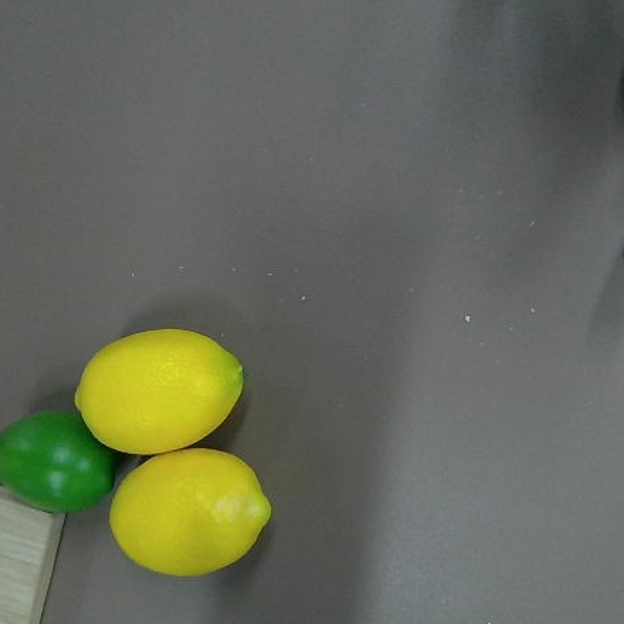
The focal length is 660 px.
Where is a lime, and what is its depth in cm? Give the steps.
Location: (54, 460)
Edge pixels: (15, 423), (91, 505)
Size in pixels = sqrt((91 - 15)^2 + (505 - 423)^2) = 112 px
Physical size: about 6.2 cm
Distance = focal length * physical size / size in pixels = 660 * 6.2 / 112 = 36.5 cm
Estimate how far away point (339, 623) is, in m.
0.38
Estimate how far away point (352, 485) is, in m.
0.38
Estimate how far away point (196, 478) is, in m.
0.34
